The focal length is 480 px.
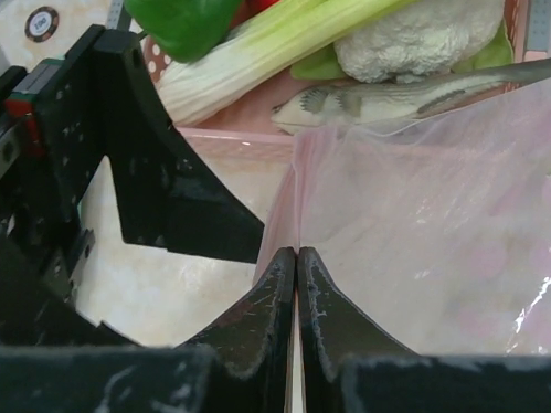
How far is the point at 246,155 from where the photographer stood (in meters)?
0.36

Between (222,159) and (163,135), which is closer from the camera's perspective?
(163,135)

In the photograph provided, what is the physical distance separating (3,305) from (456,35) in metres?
0.28

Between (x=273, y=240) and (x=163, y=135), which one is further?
(x=273, y=240)

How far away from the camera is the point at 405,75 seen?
0.32 meters

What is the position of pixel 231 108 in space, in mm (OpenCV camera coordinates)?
(-36, -81, 397)

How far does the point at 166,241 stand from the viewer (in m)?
0.23

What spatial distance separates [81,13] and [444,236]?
41.0cm

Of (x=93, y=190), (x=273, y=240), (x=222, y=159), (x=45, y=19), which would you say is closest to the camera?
(x=273, y=240)

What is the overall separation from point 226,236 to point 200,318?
0.561 ft

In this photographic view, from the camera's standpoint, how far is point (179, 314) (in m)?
0.38

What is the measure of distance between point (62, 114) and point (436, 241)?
0.25 meters

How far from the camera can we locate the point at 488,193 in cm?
31.6

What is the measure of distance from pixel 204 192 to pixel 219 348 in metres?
0.14

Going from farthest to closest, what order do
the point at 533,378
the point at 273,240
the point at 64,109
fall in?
the point at 273,240 > the point at 64,109 > the point at 533,378

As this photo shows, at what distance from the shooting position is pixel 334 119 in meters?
0.31

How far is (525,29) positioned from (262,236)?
0.19m

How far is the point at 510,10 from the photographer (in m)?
0.30

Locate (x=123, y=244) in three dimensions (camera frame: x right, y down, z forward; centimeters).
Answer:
(-12.7, 3.2, 41.2)

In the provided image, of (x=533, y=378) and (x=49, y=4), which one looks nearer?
(x=533, y=378)

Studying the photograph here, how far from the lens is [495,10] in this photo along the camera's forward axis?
291 mm

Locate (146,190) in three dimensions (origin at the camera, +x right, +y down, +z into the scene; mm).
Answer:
(-55, -7, 210)

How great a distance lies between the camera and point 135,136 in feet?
0.63
